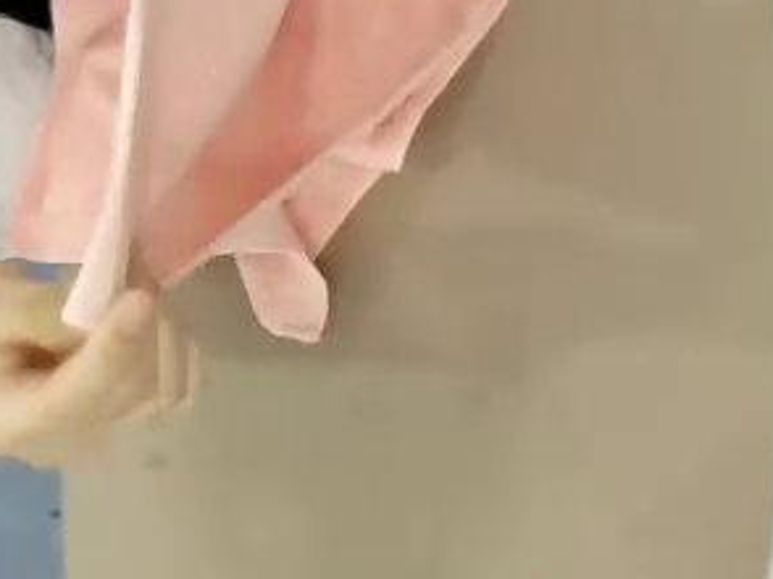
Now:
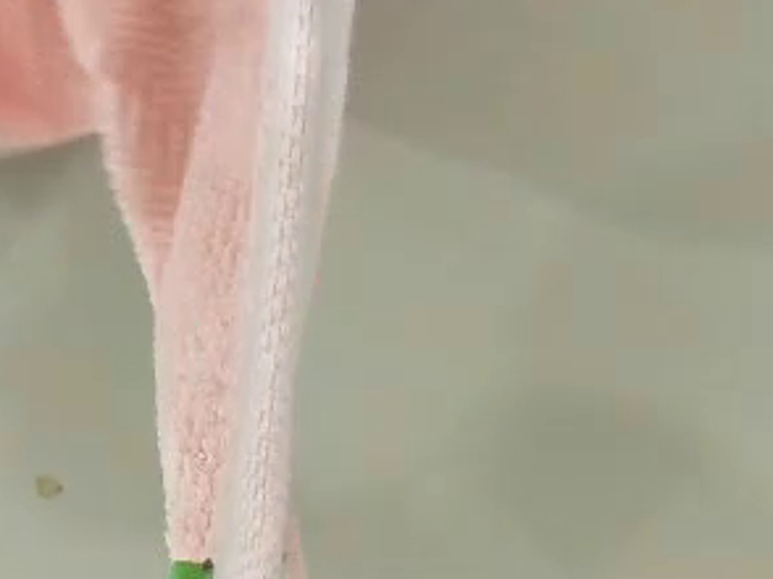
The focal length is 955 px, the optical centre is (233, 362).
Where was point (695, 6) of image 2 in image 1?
[632, 51]
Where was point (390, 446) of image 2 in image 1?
[414, 415]
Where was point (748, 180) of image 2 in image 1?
[685, 183]
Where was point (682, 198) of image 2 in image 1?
[632, 202]
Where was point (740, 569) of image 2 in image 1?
[715, 526]
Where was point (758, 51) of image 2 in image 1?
[685, 80]
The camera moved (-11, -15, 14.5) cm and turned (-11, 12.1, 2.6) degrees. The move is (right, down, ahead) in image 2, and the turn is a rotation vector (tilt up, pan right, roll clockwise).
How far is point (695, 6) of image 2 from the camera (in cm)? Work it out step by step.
Same point in image 1: (632, 51)
Lens distortion: too large to triangulate
Depth ≈ 44.8 cm
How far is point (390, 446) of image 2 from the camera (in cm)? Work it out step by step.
Same point in image 1: (414, 415)
Lens distortion: small
Corrected for the turn = (414, 415) rotated by (11, -12.1, -2.6) degrees = (208, 227)
Parallax in y = 227 - 446 = -219 px
Pixels from centre = 227 - 362 = -135 px
Depth = (focal length × move down - pixels from centre × move ahead) / parallax = (955 × (-15) - (-135) × 14.5) / (-219) = (-14325 - (-1957.5)) / (-219) = -12367.5 / (-219) = 56.5 cm
